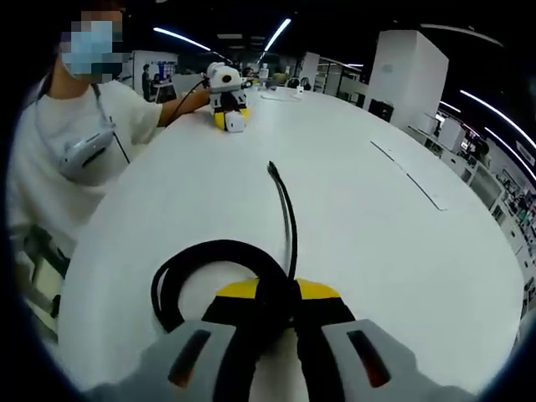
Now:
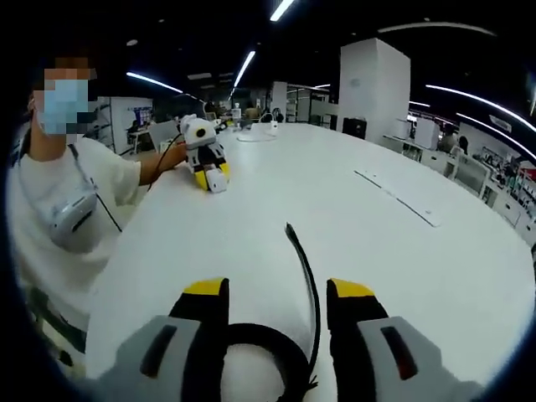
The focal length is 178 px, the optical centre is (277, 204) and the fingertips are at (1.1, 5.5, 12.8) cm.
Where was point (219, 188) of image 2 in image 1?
[235, 129]
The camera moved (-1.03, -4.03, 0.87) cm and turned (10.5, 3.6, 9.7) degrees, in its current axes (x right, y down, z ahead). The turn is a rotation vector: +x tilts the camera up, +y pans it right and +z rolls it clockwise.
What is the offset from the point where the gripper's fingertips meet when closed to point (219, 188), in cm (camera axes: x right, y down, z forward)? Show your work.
Same point in image 1: (235, 129)
Lens distortion: too large to triangulate
Estimated depth ≈ 34.7 cm
Right of the camera ≈ -11.9 cm
Down from the camera ≈ -3.2 cm
From the fingertips = (right, down, depth) - fingertips = (-11.9, -3.2, 34.7) - (1.1, 5.5, 12.8) = (-13.0, -8.7, 21.9) cm
If I closed now, would that point be between the fingertips? no
